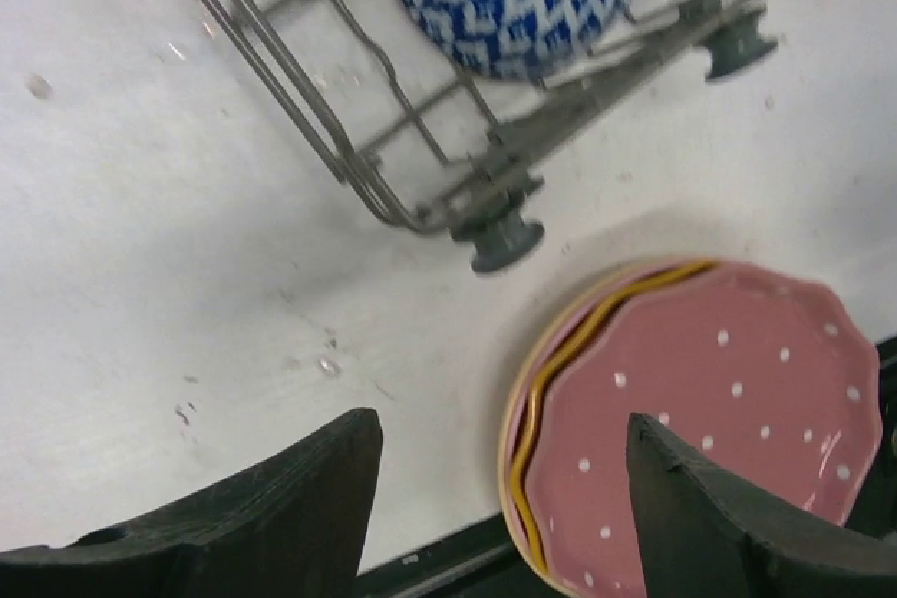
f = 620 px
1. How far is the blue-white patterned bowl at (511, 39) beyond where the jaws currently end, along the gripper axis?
around 165 mm
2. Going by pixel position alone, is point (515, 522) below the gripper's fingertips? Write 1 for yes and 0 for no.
1
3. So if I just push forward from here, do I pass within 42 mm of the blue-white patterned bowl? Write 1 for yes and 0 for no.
1
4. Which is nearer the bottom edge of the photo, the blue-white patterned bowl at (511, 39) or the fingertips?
the fingertips
